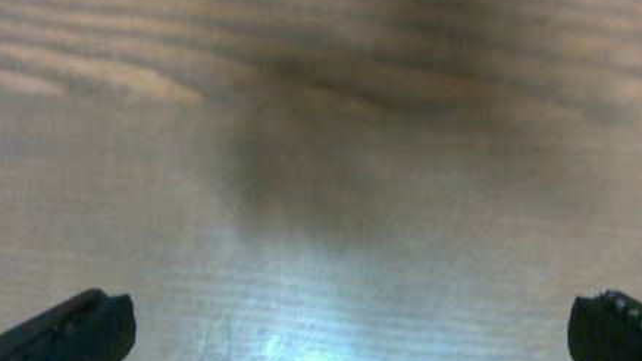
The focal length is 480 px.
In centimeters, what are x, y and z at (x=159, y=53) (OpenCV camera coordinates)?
(-7.0, -5.5, 20.9)

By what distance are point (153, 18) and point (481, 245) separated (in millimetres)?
170

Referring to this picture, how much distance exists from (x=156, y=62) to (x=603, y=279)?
0.682ft

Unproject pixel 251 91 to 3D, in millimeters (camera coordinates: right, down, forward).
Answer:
(-29, -38, 204)

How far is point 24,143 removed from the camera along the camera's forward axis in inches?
8.38

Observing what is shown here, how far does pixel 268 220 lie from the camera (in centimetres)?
20.2

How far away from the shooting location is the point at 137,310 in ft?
0.67

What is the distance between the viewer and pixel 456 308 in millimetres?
193

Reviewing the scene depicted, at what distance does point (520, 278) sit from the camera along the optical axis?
19.1 centimetres

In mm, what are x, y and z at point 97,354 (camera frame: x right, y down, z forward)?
(-42, 32, 94)

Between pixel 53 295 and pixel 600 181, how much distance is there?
0.23 m

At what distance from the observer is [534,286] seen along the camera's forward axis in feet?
0.62

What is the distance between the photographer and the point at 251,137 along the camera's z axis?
0.667 ft

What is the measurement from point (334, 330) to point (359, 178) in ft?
0.21

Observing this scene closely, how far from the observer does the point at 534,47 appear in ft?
0.63

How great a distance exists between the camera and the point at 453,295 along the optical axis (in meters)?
0.19

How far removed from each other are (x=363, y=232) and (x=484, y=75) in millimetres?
83

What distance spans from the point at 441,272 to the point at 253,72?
0.12m
